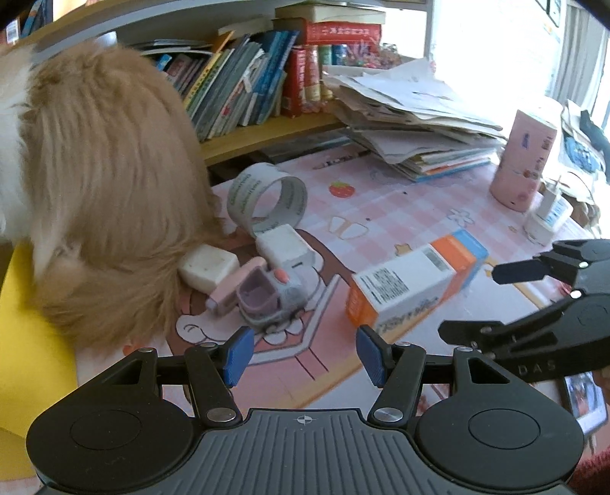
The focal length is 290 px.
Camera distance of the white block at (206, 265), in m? Estimated at 0.266 metres.
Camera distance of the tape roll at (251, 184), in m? Estimated at 0.276 metres.
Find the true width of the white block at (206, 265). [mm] I'd put it at 51 millimetres.
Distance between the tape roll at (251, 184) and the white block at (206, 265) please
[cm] roughly 9.2 centimetres
